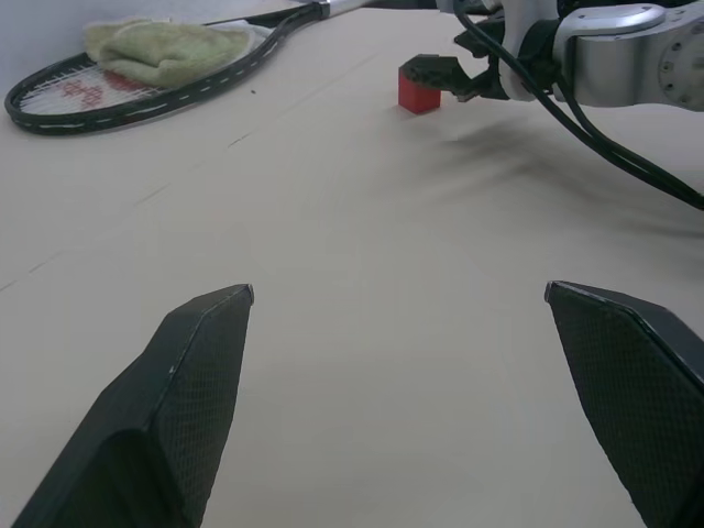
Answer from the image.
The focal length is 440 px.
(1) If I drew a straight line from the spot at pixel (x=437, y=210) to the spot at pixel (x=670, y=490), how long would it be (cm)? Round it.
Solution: 25 cm.
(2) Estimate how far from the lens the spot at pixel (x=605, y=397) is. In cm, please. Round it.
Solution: 8 cm.
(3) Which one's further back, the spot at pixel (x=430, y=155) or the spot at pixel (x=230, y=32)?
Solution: The spot at pixel (x=230, y=32).
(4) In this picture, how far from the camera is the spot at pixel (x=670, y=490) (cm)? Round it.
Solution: 6 cm.
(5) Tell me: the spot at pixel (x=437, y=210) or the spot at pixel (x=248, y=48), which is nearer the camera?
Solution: The spot at pixel (x=437, y=210).
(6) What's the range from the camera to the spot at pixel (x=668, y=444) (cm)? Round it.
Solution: 6 cm.
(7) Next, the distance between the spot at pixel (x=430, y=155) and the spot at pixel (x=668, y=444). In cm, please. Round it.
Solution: 32 cm.
